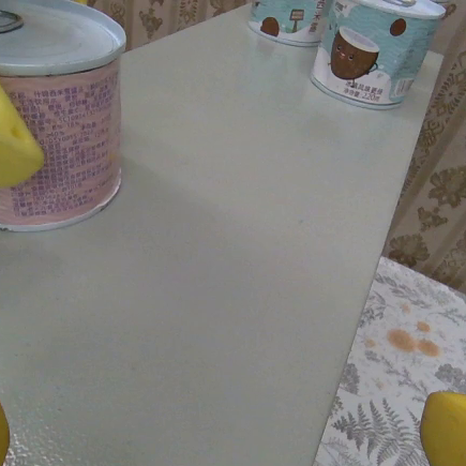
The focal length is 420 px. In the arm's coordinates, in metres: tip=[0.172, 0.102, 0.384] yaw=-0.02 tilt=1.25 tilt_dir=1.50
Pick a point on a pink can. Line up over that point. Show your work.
Pink can: pixel (35, 129)
Going straight down, the gripper lands at: (200, 457)
Gap right in the image: about -0.060 m
Gap up in the image: about 0.081 m
Image right, in the arm's axes = (cos(yaw), sin(yaw)) = (cos(-0.02), sin(-0.02)) = (1.000, -0.020)
Image up, in the arm's axes = (-sin(yaw), cos(yaw)) = (0.020, 1.000)
Move = gap right * image right + gap up * image up = -0.060 * (1.000, -0.020) + 0.081 * (0.020, 1.000) = (-0.058, 0.082) m
New position = tip + move = (0.172, 0.102) + (-0.058, 0.082) = (0.114, 0.184) m
Length of the move = sqrt((-0.058)^2 + 0.082^2) = 0.100 m
Lined up before the move (within 0.02 m)? 0.100 >= 0.02, so no
